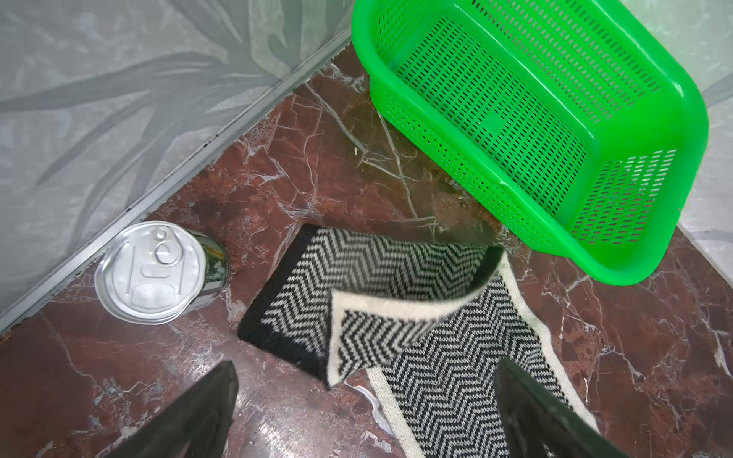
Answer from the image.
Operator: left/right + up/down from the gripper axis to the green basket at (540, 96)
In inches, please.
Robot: Move the gripper 10 in right and 3 in up.
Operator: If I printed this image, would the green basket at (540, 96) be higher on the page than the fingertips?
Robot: Yes.
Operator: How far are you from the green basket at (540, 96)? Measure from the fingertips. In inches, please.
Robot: Around 17 in, I'd say.
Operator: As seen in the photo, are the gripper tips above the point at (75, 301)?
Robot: No.
